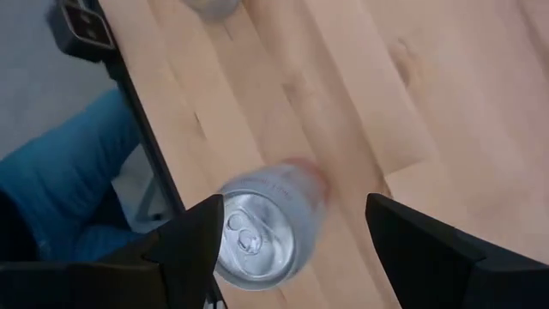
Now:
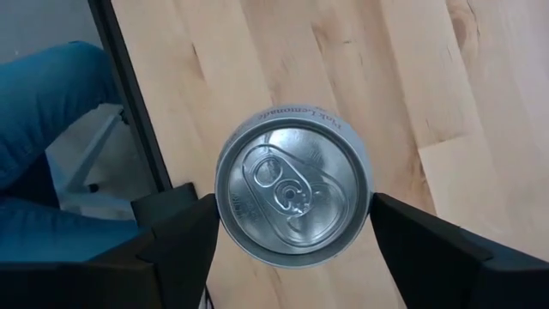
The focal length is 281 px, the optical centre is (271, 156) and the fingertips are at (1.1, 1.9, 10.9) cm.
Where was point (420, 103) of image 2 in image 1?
[380, 137]
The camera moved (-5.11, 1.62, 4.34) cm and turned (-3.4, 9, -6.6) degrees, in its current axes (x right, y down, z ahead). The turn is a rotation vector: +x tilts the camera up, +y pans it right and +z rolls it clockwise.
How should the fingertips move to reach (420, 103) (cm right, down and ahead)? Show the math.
Same point in image 1: (380, 137)
Lens distortion: small
With the camera's turn undone = (380, 137) rotated by (3.4, -9, 6.6) degrees = (335, 131)
Shift in x = 335 − 420 = -85 px
Pixels from centre = 335 − 271 = 64 px
Depth = (focal length × move right − pixels from centre × move ahead) ÷ shift = (281 × (-5.11) − 64 × 4.34) ÷ (-85) = (-1435.91 − 277.76) ÷ (-85) = -1713.67 ÷ (-85) = 20.2 cm
Right of the camera = (x − centre x) × depth ÷ focal length = (420 − 271) × 20.2 ÷ 281 = 10.7 cm
Down from the camera = (y − centre y) × depth ÷ focal length = (103 − 156) × 20.2 ÷ 281 = -3.8 cm
From the fingertips = (right, down, depth) − fingertips = (10.7, -3.8, 20.2) − (1.1, 1.9, 10.9) = (9.6, -5.7, 9.3) cm
If I closed now, would that point be between the fingertips? no
